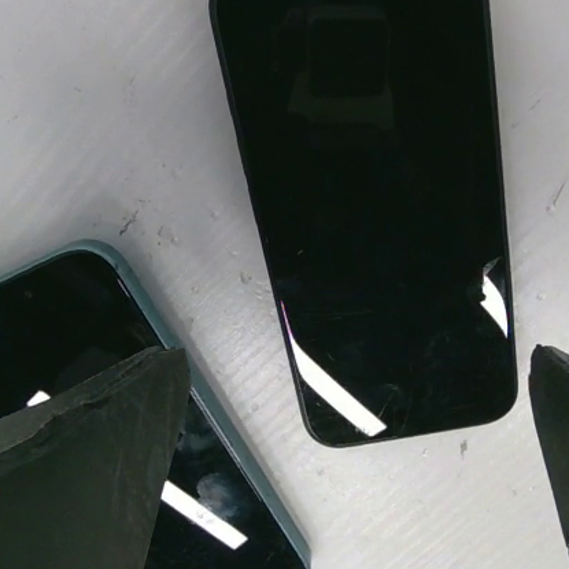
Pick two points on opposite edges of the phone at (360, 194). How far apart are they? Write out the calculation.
True span ≈ 7.3 cm
Endpoints: (253, 204), (501, 182)
Span in pixels = sqrt((501 - 253)^2 + (204 - 182)^2) = 249 px
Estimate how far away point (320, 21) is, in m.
0.157
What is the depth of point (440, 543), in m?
0.223
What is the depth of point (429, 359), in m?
0.192
